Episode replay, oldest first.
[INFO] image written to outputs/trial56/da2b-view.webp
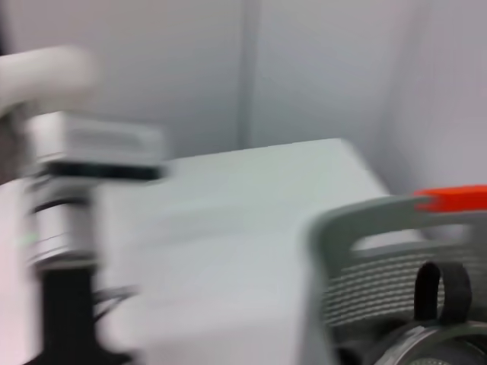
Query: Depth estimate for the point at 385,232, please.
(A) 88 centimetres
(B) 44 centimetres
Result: (B) 44 centimetres
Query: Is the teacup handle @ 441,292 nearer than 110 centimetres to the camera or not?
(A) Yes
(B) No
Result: (A) Yes
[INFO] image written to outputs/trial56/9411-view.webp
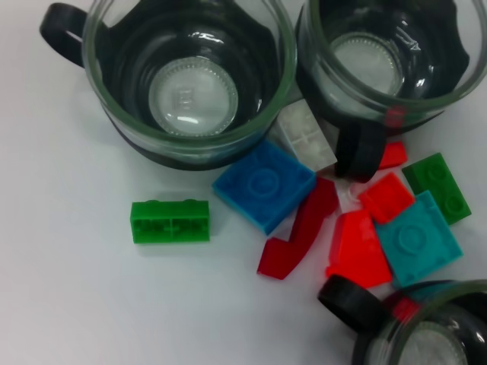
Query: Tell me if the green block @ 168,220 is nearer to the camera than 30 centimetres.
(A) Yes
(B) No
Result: (A) Yes
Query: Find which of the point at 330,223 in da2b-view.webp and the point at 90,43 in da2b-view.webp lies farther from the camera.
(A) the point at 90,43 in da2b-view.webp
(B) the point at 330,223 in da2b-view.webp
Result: (A) the point at 90,43 in da2b-view.webp
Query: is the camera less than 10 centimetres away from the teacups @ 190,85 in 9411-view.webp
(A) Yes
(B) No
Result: (B) No
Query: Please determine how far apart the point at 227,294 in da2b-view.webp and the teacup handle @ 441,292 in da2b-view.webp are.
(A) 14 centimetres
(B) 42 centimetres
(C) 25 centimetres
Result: (C) 25 centimetres
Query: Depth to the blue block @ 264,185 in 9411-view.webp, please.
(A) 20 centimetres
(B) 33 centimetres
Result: (A) 20 centimetres
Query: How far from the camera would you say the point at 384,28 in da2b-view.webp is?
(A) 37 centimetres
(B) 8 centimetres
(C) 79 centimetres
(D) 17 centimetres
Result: (C) 79 centimetres
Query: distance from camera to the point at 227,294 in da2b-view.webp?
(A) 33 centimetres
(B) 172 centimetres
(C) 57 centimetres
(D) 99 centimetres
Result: (C) 57 centimetres
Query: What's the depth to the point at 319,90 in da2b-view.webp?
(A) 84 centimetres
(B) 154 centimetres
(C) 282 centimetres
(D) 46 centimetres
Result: (A) 84 centimetres
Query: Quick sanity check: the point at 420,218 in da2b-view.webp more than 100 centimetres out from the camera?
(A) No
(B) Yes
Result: (A) No
